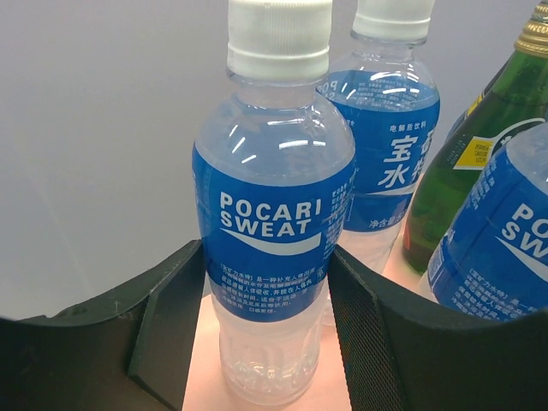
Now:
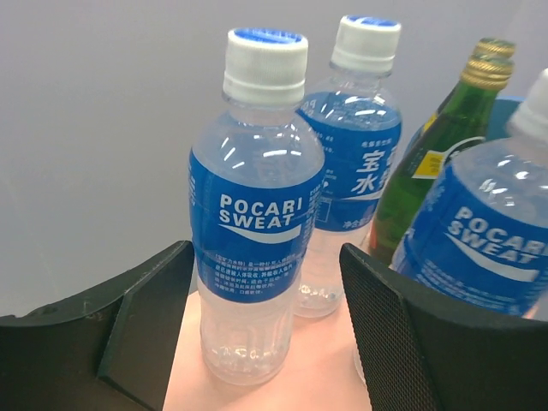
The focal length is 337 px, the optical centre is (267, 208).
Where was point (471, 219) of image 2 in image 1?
[533, 220]
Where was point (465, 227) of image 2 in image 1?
[525, 230]
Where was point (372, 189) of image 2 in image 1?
[403, 182]
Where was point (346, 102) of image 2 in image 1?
[371, 79]
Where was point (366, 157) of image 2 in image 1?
[395, 144]
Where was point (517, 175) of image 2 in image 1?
out of view
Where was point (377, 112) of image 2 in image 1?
[409, 90]
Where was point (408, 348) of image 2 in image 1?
on the gripper
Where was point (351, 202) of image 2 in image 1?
[378, 198]
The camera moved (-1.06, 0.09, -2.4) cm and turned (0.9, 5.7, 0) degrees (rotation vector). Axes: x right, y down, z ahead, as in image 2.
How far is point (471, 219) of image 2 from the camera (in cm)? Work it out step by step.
Same point in image 1: (533, 220)
Lens distortion: small
Without the rotation = (533, 220) rotated by (-0.9, -5.7, 0) degrees = (483, 224)
Parallax in x = 483 − 471 = 12 px
Pixels from centre = 483 − 267 = 216 px
Depth = (focal length × move right − pixels from centre × move ahead) / parallax = (337 × (-1.06) − 216 × (-2.4)) / 12 = (-357.22 − (-518.4)) / 12 = 161.18 / 12 = 13.4 cm
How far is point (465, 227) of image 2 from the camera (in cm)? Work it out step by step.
Same point in image 1: (525, 230)
Lens distortion: small
Without the rotation = (525, 230) rotated by (-0.9, -5.7, 0) degrees = (476, 234)
Parallax in x = 476 − 465 = 11 px
Pixels from centre = 476 − 267 = 209 px
Depth = (focal length × move right − pixels from centre × move ahead) / parallax = (337 × (-1.06) − 209 × (-2.4)) / 11 = (-357.22 − (-501.6)) / 11 = 144.38 / 11 = 13.1 cm
